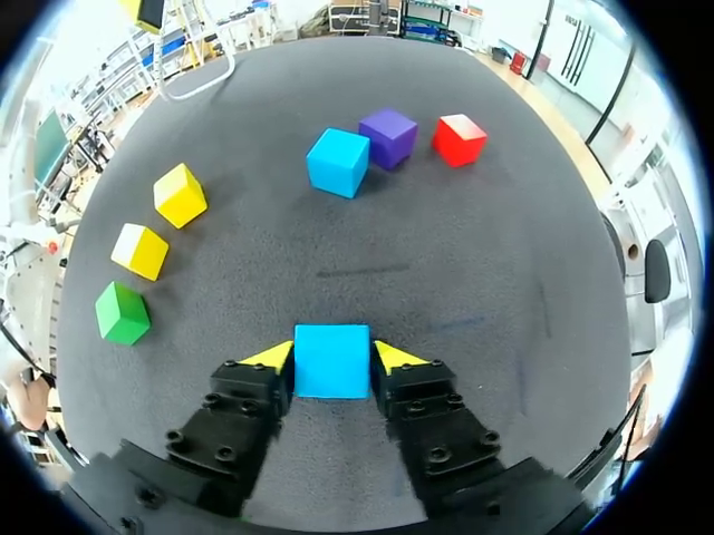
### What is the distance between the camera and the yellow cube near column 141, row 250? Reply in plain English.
The distance between the lens and the yellow cube near column 141, row 250 is 11.4 centimetres.

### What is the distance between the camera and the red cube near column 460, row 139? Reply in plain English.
The distance between the lens and the red cube near column 460, row 139 is 13.9 centimetres.

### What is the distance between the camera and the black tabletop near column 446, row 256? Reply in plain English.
The distance between the lens and the black tabletop near column 446, row 256 is 13.3 centimetres.

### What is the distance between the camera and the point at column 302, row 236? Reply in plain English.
The distance between the lens and the point at column 302, row 236 is 14.1 centimetres.

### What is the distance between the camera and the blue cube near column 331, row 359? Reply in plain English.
The distance between the lens and the blue cube near column 331, row 359 is 9.1 centimetres.

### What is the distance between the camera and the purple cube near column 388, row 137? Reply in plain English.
The distance between the lens and the purple cube near column 388, row 137 is 13.4 centimetres.

